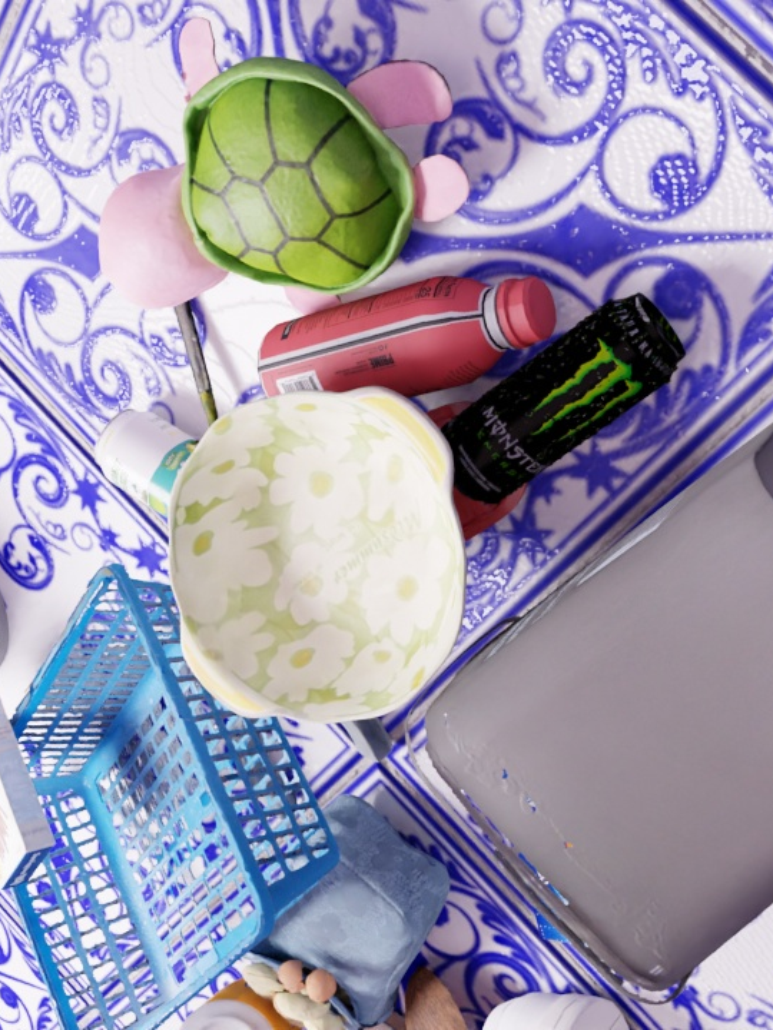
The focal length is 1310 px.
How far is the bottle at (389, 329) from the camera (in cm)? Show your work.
Edges: (261, 383), (553, 301)
Actual size parallel to the image plane ≈ 17.1 cm
Size in the image = √((553 - 261)² + (383 - 301)²) = 303 px
Distance from the camera = focal length · actual size / size in the image = 1310 · 17.1 / 303 = 73.9 cm
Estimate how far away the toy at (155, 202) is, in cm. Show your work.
Edges: (105, 202), (466, 200)
Actual size parallel to the image plane ≈ 20.3 cm
Size in the image = √((466 - 105)² + (202 - 200)²) = 361 px
Distance from the camera = focal length · actual size / size in the image = 1310 · 20.3 / 361 = 73.7 cm
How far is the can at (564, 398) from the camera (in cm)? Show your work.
Edges: (454, 480), (671, 324)
Actual size parallel to the image plane ≈ 14.2 cm
Size in the image = √((671 - 454)² + (480 - 324)²) = 267 px
Distance from the camera = focal length · actual size / size in the image = 1310 · 14.2 / 267 = 69.7 cm
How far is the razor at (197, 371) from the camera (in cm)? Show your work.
Edges: (181, 303), (213, 423)
Actual size parallel to the image plane ≈ 8.0 cm
Size in the image = √((213 - 181)² + (423 - 303)²) = 124 px
Distance from the camera = focal length · actual size / size in the image = 1310 · 8.0 / 124 = 84.5 cm
